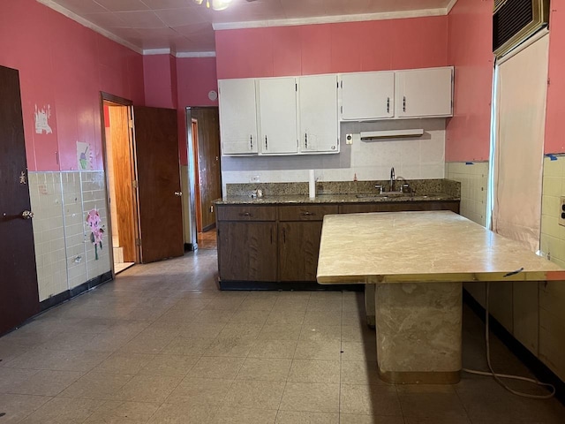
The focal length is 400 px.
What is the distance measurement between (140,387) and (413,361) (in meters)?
1.56

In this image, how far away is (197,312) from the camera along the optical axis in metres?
3.53

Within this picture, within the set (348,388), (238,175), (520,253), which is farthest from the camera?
(238,175)

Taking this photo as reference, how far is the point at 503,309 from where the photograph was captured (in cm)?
271

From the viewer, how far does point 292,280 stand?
402cm

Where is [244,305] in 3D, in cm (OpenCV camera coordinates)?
(-35, 85, 368)

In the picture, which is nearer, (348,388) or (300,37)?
(348,388)

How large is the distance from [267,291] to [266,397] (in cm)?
189

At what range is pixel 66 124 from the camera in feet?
13.0

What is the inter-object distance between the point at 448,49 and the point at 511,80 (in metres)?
1.69

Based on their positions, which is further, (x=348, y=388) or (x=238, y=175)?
(x=238, y=175)

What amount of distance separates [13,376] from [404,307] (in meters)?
2.41

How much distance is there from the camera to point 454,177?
3.98 meters

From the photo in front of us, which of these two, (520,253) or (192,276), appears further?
(192,276)

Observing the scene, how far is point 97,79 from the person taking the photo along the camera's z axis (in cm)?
449

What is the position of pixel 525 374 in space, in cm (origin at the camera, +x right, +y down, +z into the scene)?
(141, 94, 232)

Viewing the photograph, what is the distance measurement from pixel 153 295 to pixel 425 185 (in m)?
3.10

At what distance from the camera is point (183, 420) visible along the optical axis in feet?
6.59

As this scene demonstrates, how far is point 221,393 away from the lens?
88.4 inches

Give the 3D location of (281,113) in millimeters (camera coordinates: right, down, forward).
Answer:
(-14, -1033, 4215)

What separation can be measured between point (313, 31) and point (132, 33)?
2.15 meters

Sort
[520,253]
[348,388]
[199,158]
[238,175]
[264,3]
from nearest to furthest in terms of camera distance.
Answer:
[520,253], [348,388], [264,3], [238,175], [199,158]

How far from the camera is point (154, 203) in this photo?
17.6 feet
